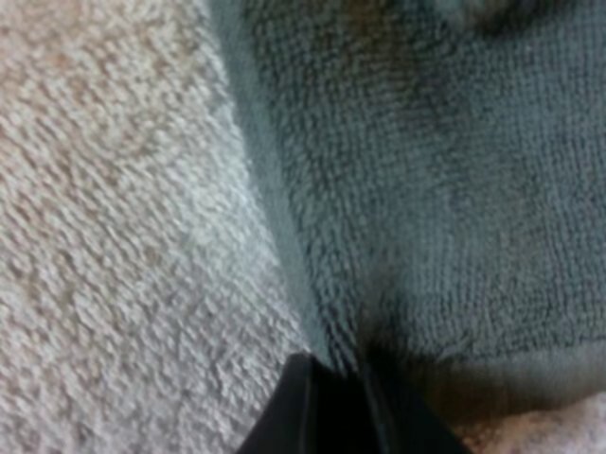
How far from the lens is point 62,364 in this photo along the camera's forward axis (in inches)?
4.26

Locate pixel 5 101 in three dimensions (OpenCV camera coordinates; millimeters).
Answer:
(-54, -24, 102)

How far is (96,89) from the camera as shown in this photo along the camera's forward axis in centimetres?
10.4

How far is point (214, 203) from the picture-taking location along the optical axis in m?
0.110

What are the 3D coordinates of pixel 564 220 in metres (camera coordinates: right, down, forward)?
(0.046, -0.003, 0.107)

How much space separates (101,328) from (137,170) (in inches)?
1.20

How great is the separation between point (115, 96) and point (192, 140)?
15 millimetres

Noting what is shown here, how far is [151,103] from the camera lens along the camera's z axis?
106 mm

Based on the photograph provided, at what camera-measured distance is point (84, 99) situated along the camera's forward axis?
0.341 feet

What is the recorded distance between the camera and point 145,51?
4.10 inches

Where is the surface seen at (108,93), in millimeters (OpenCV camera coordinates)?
(-37, -26, 104)

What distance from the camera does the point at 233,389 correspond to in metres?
0.115

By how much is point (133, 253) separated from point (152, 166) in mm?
17

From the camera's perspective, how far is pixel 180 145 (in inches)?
4.24

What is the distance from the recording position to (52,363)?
108 millimetres
